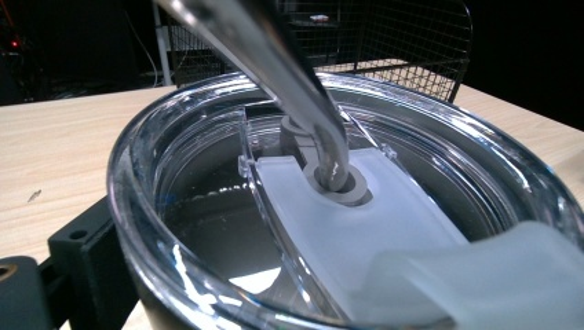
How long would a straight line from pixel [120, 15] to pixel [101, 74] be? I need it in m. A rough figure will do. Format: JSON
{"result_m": 0.4}
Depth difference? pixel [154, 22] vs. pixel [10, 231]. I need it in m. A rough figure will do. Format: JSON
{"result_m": 1.5}
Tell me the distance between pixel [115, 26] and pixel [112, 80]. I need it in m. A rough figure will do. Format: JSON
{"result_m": 0.3}
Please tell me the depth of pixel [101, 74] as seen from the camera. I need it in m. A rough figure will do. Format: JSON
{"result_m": 1.7}
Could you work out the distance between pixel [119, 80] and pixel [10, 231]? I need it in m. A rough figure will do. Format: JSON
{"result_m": 1.8}
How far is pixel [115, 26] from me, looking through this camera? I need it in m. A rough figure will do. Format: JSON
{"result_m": 1.6}
